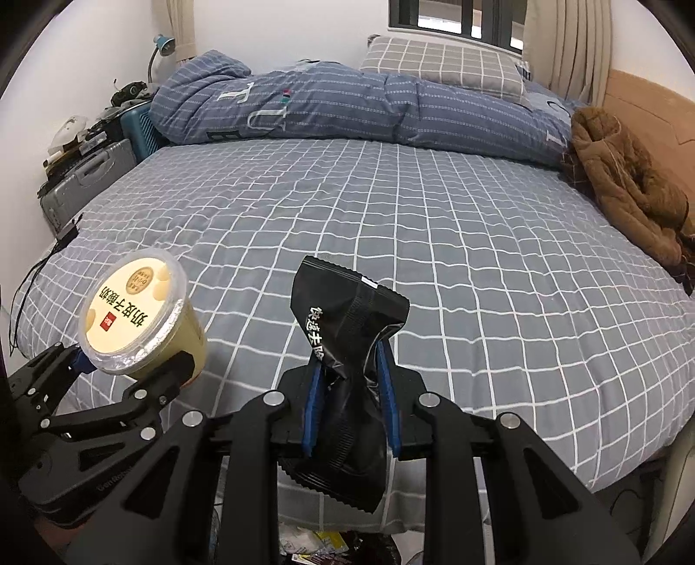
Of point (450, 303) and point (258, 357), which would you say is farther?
point (450, 303)

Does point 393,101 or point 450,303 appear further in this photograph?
point 393,101

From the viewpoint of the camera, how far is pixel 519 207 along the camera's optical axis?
46.1 cm

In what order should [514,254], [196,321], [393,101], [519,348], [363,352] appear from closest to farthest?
[363,352], [196,321], [519,348], [514,254], [393,101]

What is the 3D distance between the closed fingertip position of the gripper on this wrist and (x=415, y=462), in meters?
0.113

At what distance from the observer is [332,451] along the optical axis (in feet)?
0.283

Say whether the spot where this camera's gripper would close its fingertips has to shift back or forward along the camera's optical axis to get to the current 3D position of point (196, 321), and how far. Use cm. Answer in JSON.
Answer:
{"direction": "forward", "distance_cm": 2.2}

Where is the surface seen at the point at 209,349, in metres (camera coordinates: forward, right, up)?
(0.229, -0.142, -0.065)

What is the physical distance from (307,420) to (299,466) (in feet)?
0.106

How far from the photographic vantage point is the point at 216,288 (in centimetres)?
29.3

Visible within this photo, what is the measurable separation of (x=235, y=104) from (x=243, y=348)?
872mm

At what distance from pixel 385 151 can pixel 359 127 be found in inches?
4.85

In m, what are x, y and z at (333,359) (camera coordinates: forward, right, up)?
(0.106, -0.008, -0.031)

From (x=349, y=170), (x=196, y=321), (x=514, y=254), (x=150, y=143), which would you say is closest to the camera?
(x=196, y=321)

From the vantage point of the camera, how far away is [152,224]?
39.3 cm

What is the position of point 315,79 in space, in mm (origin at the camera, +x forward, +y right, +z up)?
(639, -119, 624)

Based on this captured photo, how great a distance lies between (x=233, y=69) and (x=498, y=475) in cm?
133.6

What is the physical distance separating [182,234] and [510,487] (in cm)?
47.1

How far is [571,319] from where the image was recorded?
25.9cm

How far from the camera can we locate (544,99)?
2.124 feet

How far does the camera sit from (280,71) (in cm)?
67.2

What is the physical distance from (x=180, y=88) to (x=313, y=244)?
101.6 centimetres

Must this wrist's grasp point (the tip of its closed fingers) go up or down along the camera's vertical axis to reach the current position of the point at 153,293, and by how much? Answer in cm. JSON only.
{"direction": "up", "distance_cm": 3.1}

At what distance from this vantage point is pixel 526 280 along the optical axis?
308 millimetres

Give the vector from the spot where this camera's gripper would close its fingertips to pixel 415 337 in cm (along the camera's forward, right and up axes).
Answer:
(11.6, 5.6, -1.5)

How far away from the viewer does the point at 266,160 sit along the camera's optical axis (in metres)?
0.621

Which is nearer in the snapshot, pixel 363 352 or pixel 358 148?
pixel 363 352
